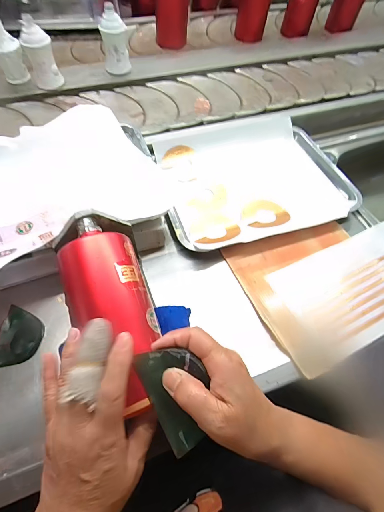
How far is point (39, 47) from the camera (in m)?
0.572
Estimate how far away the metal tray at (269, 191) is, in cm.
54.7
